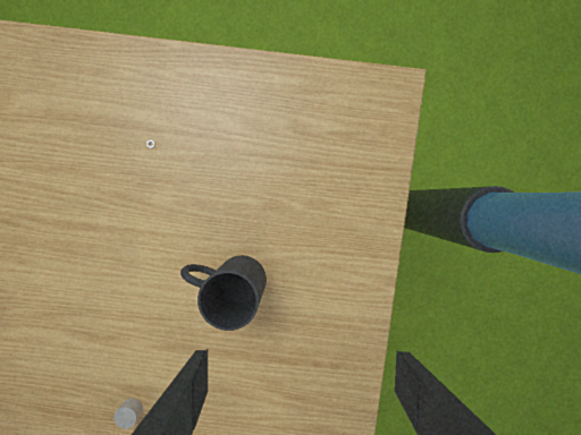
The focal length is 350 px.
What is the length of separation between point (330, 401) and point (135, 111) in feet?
1.624

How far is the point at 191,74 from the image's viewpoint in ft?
1.573

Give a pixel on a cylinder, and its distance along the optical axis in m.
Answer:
(128,412), 0.487 m

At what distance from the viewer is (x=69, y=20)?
128.5cm

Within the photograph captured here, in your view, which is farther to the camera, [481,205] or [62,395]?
[62,395]

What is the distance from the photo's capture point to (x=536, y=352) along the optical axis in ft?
4.366

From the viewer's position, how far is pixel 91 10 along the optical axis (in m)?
1.281

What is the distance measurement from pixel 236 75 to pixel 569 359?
5.242 ft

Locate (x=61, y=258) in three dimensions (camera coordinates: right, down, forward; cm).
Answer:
(-32.6, 5.9, 49.8)

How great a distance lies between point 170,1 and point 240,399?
1.352 metres

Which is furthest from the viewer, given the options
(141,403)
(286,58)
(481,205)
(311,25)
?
(311,25)

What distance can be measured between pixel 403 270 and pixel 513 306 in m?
0.438

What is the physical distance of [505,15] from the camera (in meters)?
1.257

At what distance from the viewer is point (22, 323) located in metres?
0.505

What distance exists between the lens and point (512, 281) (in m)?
1.316

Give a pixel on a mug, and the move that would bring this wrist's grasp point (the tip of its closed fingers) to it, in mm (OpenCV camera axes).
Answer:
[228, 291], offset (-92, 43, 351)

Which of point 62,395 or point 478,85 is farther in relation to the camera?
point 478,85

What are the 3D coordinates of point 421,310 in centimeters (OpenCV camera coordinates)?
(49.8, 35.6, 132.8)

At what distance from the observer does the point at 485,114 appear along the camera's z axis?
1.280m
